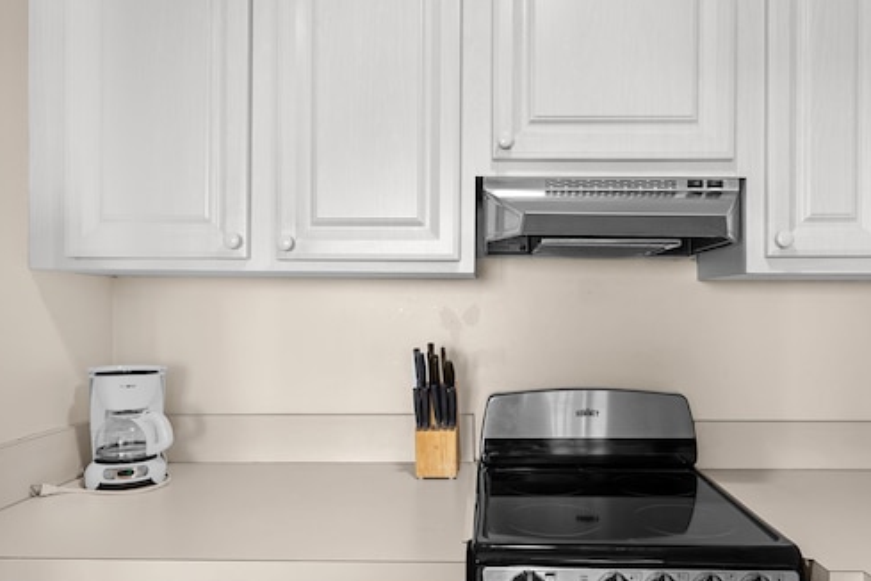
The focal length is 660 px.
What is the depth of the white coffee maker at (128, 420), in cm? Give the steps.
Edge pixels: (128, 366), (128, 489)
Physical span ≈ 30.1 cm
Apparent span = 489 − 366 = 123 px
Depth = focal length × physical span ÷ apparent span = 660 × 30.1 ÷ 123 = 161.5 cm
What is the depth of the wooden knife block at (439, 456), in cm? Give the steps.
Edge pixels: (436, 428), (436, 479)
Physical span ≈ 12.8 cm
Apparent span = 479 − 428 = 51 px
Depth = focal length × physical span ÷ apparent span = 660 × 12.8 ÷ 51 = 165.6 cm
